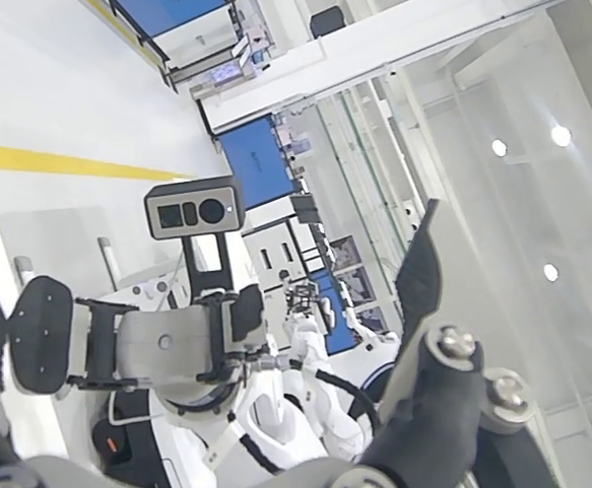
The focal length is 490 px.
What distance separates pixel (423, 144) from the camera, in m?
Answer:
The camera is separated from pixel (423, 144) by 6.890 metres.
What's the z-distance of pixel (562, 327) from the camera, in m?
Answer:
Looking through the camera, pixel (562, 327) is about 6.668 metres away.
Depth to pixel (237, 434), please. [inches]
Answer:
Pixel (237, 434) sits 13.7 inches from the camera.
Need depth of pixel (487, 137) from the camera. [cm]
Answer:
The z-distance from the camera to pixel (487, 137) is 659.1 centimetres.
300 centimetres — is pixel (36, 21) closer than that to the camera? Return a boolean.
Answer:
True
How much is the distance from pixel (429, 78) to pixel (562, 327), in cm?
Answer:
Going straight from pixel (429, 78) to pixel (562, 327) covers 343.8 centimetres.
